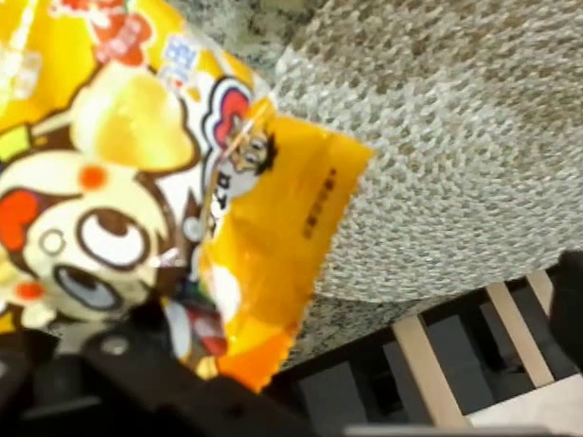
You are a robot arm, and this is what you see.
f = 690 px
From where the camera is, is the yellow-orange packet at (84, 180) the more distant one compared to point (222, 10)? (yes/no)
no
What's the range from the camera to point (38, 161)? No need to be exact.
5 in
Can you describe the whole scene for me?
A bright packet with a cartoon character fills the left side, with dark gripper parts at the lower left. Behind it are a woven-looking beige and grey mat and a speckled stone-like surface. At the lower right there is something dark with pale strips across it.
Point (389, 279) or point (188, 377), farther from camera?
point (389, 279)
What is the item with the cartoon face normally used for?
Holding snacks or sweets
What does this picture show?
It shows a shiny yellow-orange packet with a cartoon face on it, seen close up above a speckled surface and a textured beige mat.
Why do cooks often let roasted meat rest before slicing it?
Resting helps the meat keep more of its juices when it is cut.
